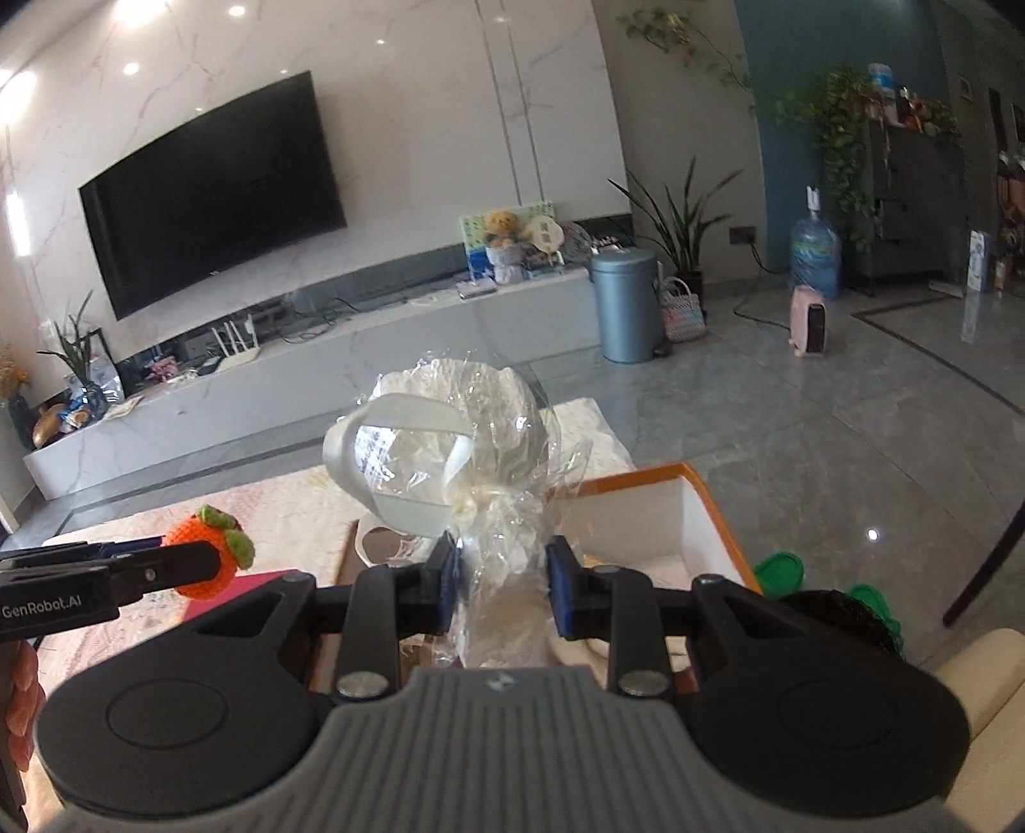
Any idea how wide the blue pedal bin located at (624,304) is? Measure in metres.
Answer:
0.23
What's the depth of the large flat television located at (212,191) in this frame? Measure in metres.
Answer:
1.44
Can you estimate how far the long low media console located at (319,365) is from the blue pedal bin located at (624,304)? Measure in metres.
Answer:
1.15
